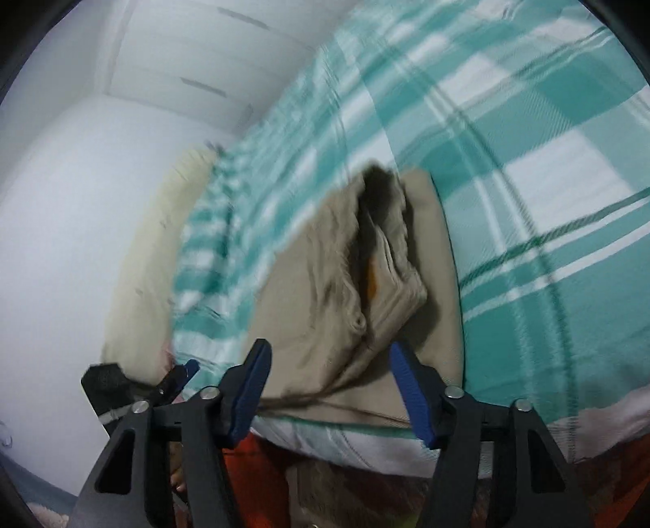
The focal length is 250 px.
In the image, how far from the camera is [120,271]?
3.284 feet

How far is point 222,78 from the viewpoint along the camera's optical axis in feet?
5.008

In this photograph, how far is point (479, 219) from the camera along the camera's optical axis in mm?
139

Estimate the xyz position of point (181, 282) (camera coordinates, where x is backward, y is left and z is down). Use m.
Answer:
(-0.797, 0.534, 0.014)

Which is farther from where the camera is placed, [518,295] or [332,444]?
[332,444]

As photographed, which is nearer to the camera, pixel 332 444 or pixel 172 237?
pixel 332 444

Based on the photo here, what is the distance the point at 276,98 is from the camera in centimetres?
179.6

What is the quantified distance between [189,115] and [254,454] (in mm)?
2704

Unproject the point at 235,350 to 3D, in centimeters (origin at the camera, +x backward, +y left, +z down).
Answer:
(-49.9, 20.1, 15.4)

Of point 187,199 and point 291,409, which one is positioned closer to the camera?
point 291,409

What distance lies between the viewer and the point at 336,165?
0.354m

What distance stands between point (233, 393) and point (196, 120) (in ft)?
8.963

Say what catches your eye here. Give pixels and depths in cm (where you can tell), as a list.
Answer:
- pants (358, 291)
- cream pillow (150, 260): 106.9 cm

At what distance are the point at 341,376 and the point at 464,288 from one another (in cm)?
9.7

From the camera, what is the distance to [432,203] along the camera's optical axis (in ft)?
0.562

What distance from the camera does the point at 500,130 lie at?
13.3 cm

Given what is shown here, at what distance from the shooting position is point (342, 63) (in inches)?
20.41

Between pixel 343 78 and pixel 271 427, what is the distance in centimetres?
69.1
